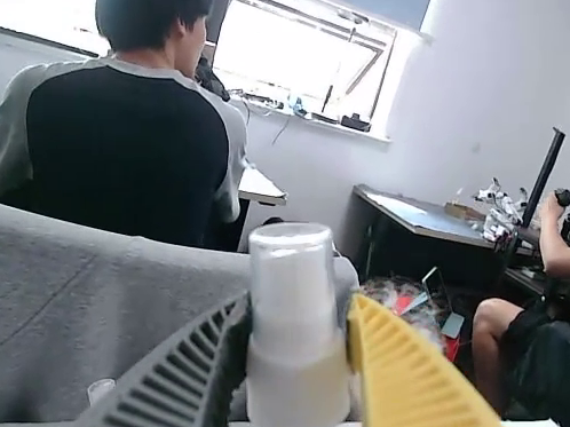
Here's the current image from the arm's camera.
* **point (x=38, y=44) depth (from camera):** 204 centimeters
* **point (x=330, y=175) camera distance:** 249 centimeters
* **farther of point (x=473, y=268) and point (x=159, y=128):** point (x=473, y=268)
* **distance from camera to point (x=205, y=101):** 95 centimeters
